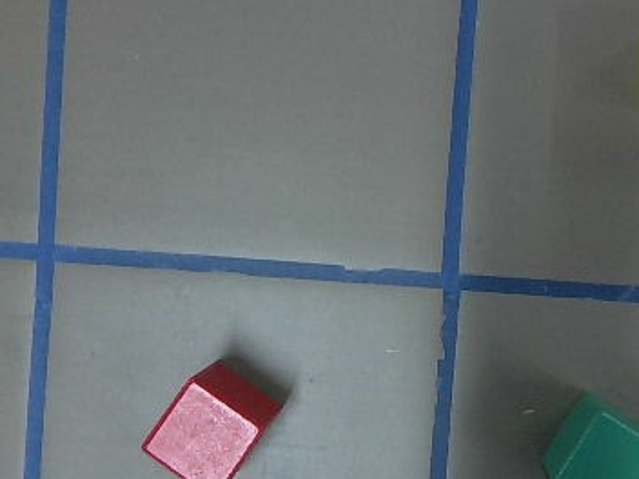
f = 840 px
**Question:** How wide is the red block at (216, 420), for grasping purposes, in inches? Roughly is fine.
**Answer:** Around 2 inches.

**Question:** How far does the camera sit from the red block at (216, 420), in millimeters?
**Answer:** Around 445 millimeters.

